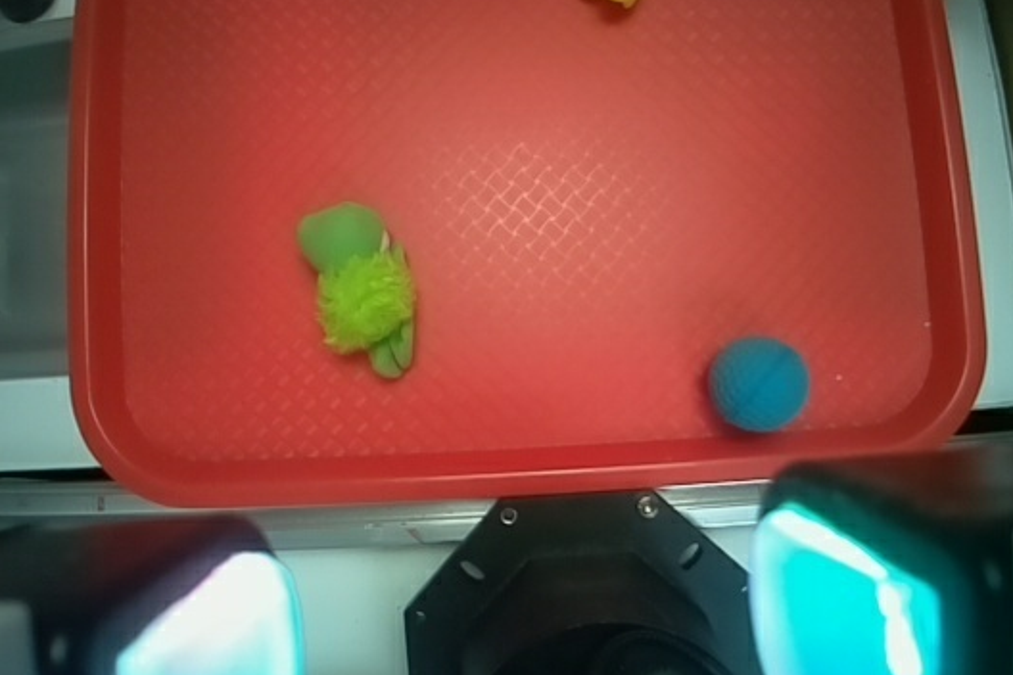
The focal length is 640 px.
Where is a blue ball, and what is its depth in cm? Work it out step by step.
Location: (760, 384)
Edges: (706, 384), (808, 384)
Apparent size = 808 - 706 = 102 px
True size ≈ 4.2 cm
Distance = focal length * true size / apparent size = 640 * 4.2 / 102 = 26.4 cm
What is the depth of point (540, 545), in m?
0.265
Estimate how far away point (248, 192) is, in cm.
29.1
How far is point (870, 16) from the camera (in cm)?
30.0
